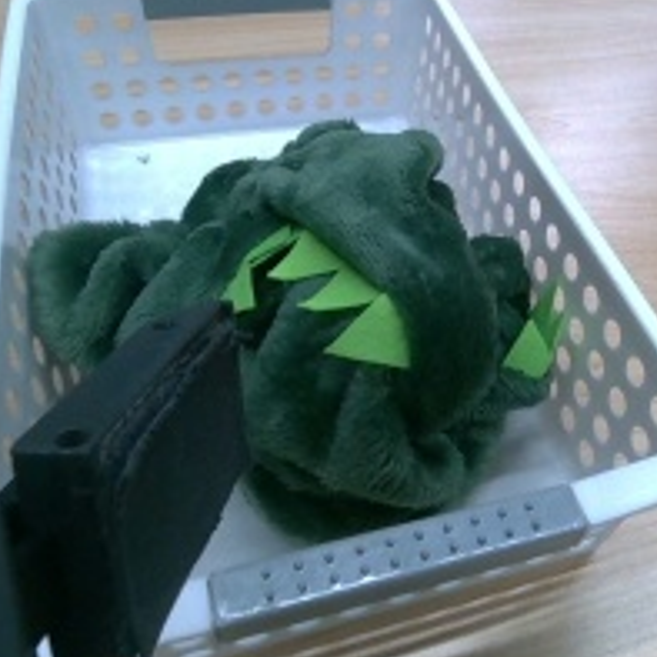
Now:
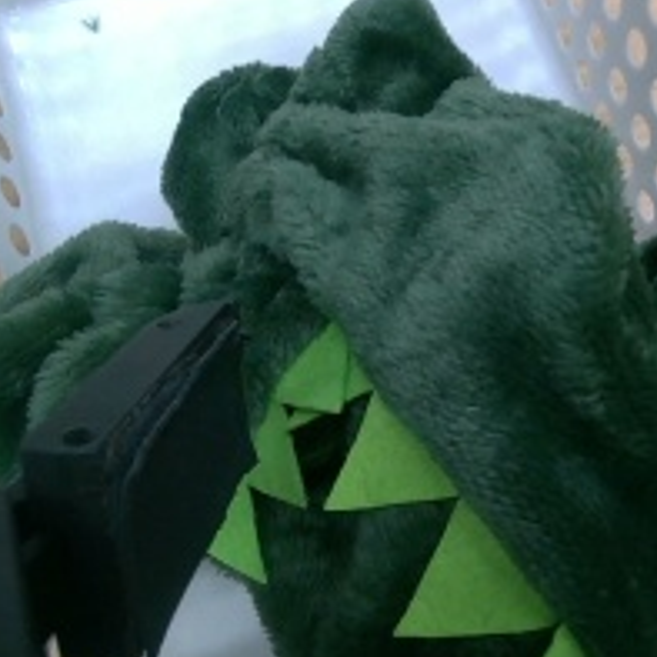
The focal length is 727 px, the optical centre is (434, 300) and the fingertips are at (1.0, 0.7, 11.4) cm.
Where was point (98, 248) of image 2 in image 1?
[139, 224]
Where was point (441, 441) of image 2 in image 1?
[335, 222]
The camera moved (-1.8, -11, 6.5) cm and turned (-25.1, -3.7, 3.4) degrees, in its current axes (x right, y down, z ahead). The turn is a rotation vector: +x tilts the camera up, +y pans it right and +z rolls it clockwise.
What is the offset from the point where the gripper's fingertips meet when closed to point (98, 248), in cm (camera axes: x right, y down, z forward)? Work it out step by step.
In image 1: (139, 224)
Lens distortion: small
Corrected for the turn = (139, 224) rotated by (25.1, 3.7, -3.4) degrees = (138, -110)
Disparity in y = -110 − 248 = -358 px
Pixels from centre = -110 − 300 = -410 px
Depth = (focal length × move down − pixels from centre × move ahead) / disparity = (727 × (-11) − (-410) × 6.5) / (-358) = (-7997 − (-2665)) / (-358) = -5332 / (-358) = 14.9 cm
Right of the camera = (x − centre x) × depth / focal length = (98 − 434) × 14.9 / 727 = -6.9 cm
Down from the camera = (y − centre y) × depth / focal length = (248 − 300) × 14.9 / 727 = -1.1 cm
From the fingertips = (right, down, depth) − fingertips = (-6.9, -1.1, 14.9) − (1.0, 0.7, 11.4) = (-7.9, -1.8, 3.5) cm
Is that point where the fingertips would close? no
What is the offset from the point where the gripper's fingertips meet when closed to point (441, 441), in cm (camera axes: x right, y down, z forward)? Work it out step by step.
In image 1: (335, 222)
Lens distortion: small
Corrected for the turn = (335, 222) rotated by (25.1, 3.7, -3.4) degrees = (356, -132)
Disparity in y = -132 − 441 = -573 px
Pixels from centre = -132 − 300 = -432 px
Depth = (focal length × move down − pixels from centre × move ahead) / disparity = (727 × (-11) − (-432) × 6.5) / (-573) = (-7997 − (-2808)) / (-573) = -5189 / (-573) = 9.1 cm
Right of the camera = (x − centre x) × depth / focal length = (441 − 434) × 9.1 / 727 = 0.1 cm
Down from the camera = (y − centre y) × depth / focal length = (441 − 300) × 9.1 / 727 = 1.8 cm
From the fingertips = (right, down, depth) − fingertips = (0.1, 1.8, 9.1) − (1.0, 0.7, 11.4) = (-0.9, 1.1, -2.3) cm
Is that point where the fingertips would close? yes
